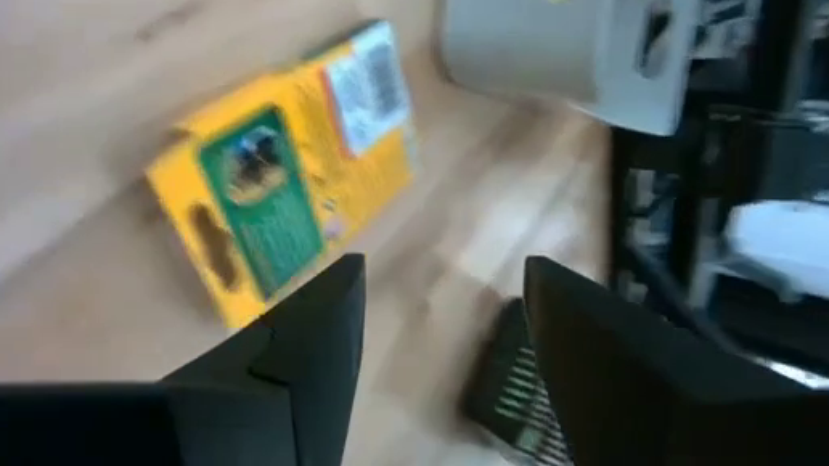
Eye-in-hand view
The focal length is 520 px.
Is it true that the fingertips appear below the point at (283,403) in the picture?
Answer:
no
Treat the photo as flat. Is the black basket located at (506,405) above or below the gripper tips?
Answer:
below
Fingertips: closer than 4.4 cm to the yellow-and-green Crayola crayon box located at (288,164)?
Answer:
no
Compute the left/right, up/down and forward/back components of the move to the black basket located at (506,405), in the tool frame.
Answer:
right by 5.8 cm / down by 18.7 cm / forward by 16.4 cm
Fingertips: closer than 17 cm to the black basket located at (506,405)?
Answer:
no
